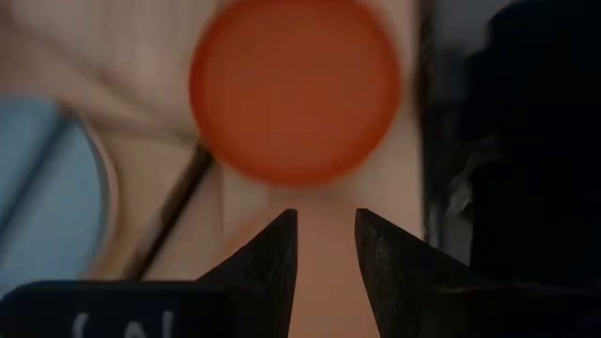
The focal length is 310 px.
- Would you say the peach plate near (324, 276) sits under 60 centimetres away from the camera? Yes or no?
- yes
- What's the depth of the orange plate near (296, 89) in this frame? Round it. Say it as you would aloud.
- thirty centimetres
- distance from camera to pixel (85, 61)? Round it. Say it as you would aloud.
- thirty-two centimetres
